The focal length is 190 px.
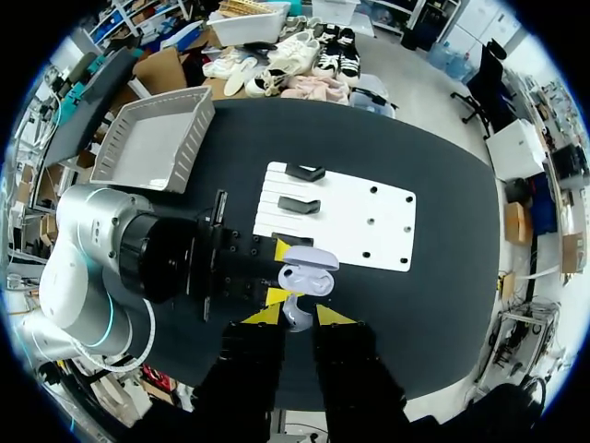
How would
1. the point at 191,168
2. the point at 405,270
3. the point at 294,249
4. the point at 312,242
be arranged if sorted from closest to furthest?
the point at 294,249, the point at 312,242, the point at 405,270, the point at 191,168

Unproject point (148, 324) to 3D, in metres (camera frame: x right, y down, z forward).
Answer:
(-0.351, 0.217, 0.315)

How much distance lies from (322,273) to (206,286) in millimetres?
108

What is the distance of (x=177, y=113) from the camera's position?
1.214 feet

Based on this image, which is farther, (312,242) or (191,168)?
(191,168)

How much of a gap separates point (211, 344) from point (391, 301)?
367 mm

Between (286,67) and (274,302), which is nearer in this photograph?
(274,302)

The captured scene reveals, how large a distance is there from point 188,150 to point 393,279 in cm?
47.1

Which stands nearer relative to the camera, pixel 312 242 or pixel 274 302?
pixel 274 302

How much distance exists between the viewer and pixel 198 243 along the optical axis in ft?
0.539

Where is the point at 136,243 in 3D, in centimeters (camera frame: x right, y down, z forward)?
(-10.9, 0.8, 9.7)

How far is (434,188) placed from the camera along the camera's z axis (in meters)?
0.354

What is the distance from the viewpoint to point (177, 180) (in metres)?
0.307

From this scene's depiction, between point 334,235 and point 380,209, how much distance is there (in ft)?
0.338

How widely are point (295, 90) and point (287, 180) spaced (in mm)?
476

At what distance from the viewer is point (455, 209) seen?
350 mm

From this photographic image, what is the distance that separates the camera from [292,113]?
0.368m

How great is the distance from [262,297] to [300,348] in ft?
0.718

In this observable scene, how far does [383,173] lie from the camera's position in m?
0.354

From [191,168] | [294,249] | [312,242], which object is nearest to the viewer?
[294,249]

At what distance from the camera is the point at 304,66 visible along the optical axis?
614mm

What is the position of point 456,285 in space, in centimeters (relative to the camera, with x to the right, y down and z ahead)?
(36.9, 12.6, 33.2)

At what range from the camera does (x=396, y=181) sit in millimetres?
353
